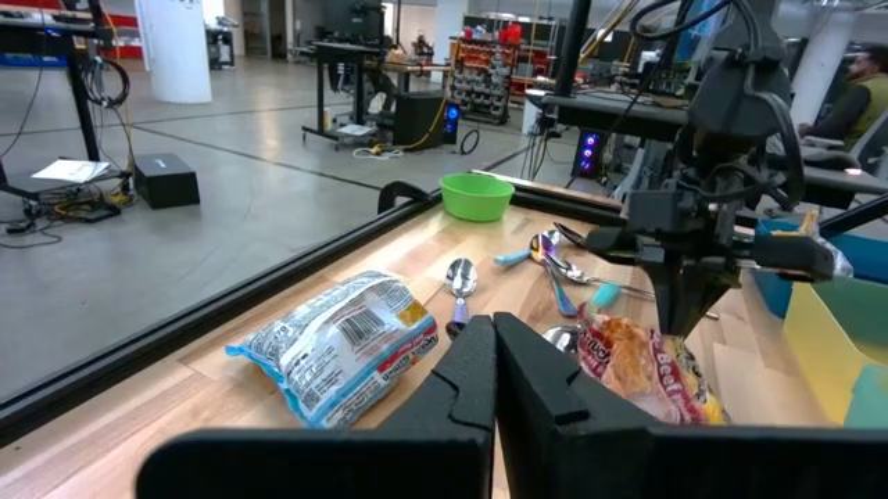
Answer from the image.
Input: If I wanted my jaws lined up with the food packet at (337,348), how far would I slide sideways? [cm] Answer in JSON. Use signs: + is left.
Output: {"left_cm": 8.4}
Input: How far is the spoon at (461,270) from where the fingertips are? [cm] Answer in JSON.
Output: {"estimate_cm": 39.6}
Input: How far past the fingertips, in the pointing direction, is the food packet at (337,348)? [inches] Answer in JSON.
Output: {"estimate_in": 6.4}
